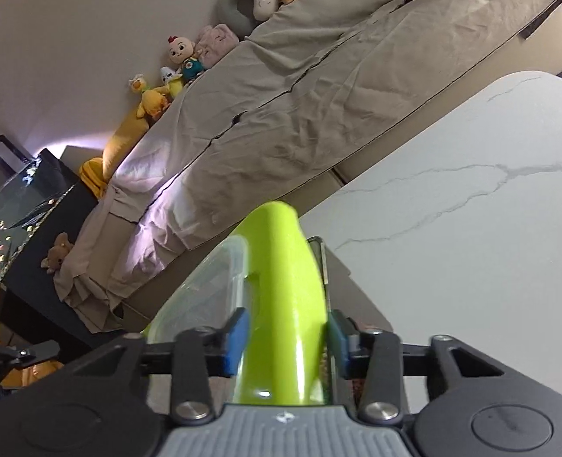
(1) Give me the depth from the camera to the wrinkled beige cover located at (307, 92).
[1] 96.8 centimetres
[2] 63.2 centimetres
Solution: [1] 96.8 centimetres
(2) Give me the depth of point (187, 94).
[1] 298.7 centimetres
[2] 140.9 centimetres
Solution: [2] 140.9 centimetres
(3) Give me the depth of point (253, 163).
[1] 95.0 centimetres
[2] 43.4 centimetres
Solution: [1] 95.0 centimetres
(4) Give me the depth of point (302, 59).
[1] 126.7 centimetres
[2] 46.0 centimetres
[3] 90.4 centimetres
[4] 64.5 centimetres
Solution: [1] 126.7 centimetres
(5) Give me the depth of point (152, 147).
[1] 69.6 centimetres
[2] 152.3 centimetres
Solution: [2] 152.3 centimetres
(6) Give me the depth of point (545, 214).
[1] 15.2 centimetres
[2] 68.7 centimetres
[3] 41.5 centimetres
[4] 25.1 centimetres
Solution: [4] 25.1 centimetres
